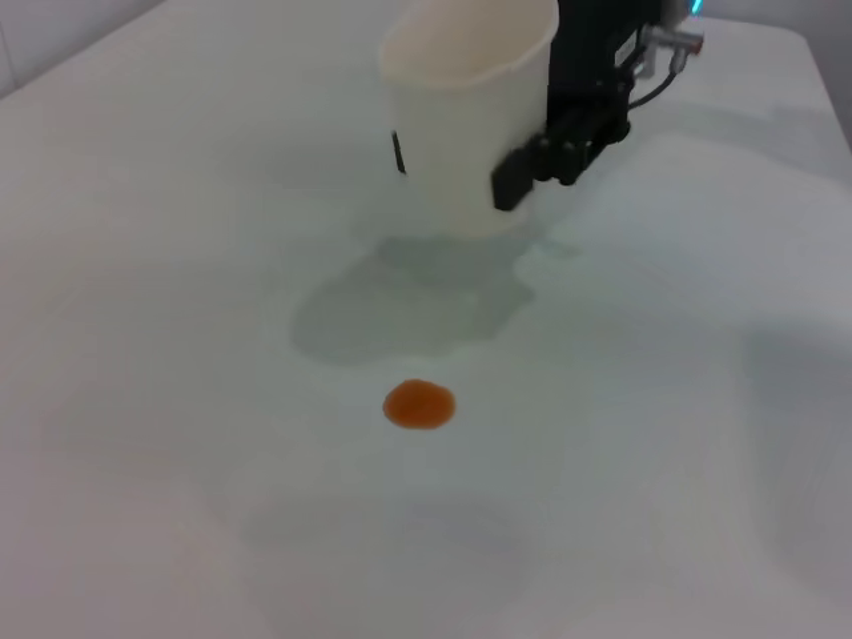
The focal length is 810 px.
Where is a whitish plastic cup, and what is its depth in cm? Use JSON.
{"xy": [493, 93], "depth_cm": 30.4}
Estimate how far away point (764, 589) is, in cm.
29.6
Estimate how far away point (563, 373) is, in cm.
38.1
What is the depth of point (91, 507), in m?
0.303
